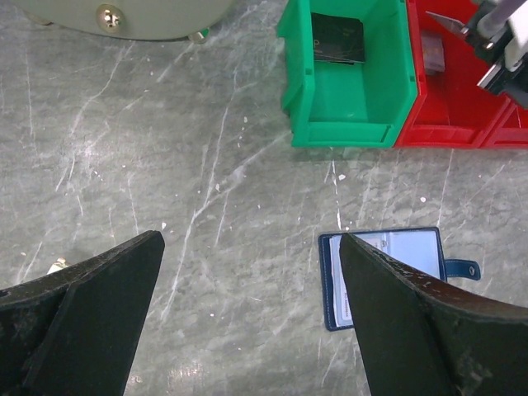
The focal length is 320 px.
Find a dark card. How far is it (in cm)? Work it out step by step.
Pixel: (338, 35)
Edge pixels: (336, 16), (339, 62)
Size in pixels = sqrt((339 - 336)^2 + (62 - 16)^2) = 46 px
Physical size ≈ 5.8 cm
Depth = focal length * physical size / size in pixels = 320 * 5.8 / 46 = 40.3 cm
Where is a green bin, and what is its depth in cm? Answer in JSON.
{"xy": [340, 105], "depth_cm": 38.9}
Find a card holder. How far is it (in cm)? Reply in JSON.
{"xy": [417, 247], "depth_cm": 37.6}
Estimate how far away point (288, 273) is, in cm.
34.8
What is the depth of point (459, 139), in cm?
37.9
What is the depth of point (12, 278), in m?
0.289
